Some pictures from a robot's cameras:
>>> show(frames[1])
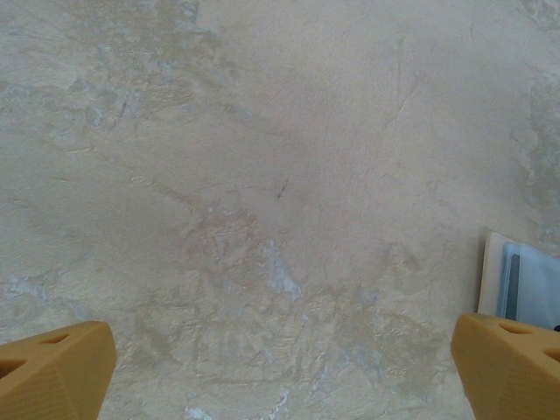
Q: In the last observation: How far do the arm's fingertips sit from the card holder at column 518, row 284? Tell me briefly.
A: 8.2 inches in a straight line.
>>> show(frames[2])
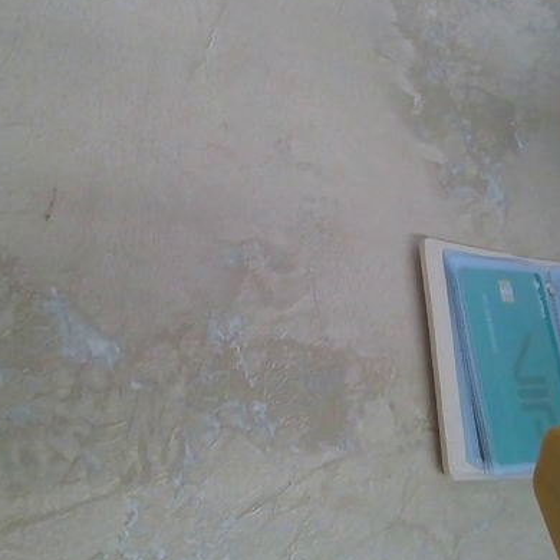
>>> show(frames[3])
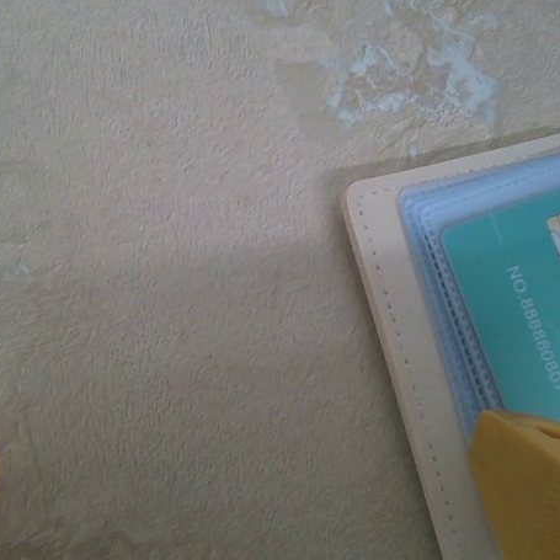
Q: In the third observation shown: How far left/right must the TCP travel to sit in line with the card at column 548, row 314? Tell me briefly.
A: 2.7 inches right, more or less.
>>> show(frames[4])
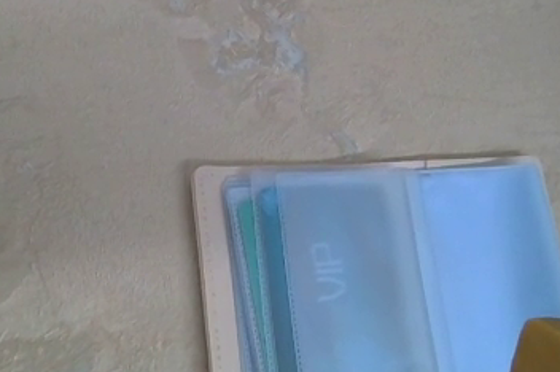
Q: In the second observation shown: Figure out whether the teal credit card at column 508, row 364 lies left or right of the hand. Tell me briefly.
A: It's right for the teal credit card at column 508, row 364.
